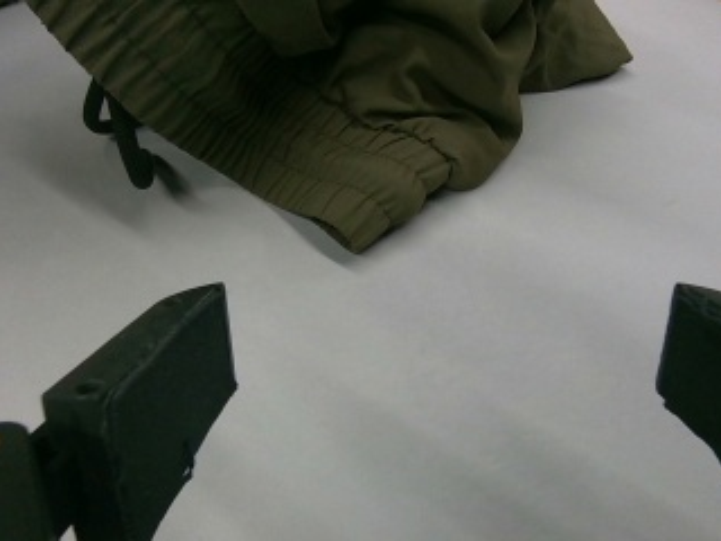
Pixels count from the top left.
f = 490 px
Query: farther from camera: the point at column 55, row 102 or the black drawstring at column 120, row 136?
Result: point at column 55, row 102
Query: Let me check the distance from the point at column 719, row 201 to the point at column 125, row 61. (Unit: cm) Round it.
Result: 22
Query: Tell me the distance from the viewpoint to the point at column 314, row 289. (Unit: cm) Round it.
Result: 16
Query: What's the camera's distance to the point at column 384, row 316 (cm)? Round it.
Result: 15
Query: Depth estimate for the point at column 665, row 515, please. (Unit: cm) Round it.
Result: 11
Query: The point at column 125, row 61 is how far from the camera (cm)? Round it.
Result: 15
